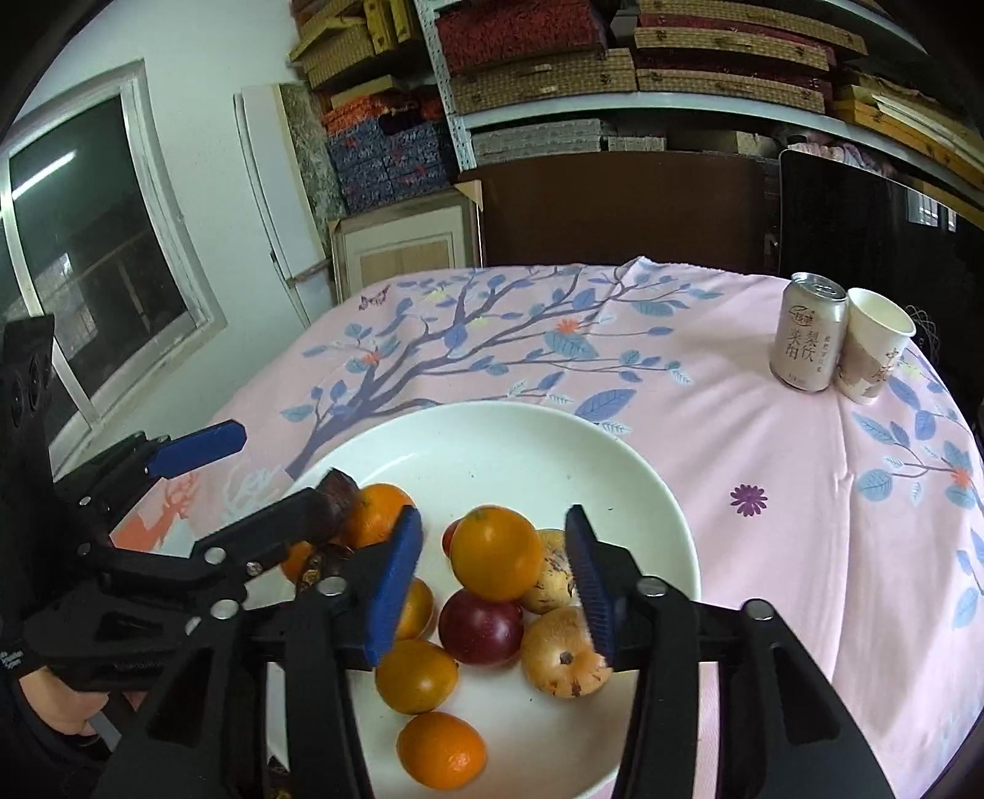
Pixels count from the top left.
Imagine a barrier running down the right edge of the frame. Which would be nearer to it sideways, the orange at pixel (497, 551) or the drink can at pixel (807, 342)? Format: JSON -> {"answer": "the drink can"}
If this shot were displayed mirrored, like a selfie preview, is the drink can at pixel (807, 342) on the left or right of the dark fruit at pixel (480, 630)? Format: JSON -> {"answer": "left"}
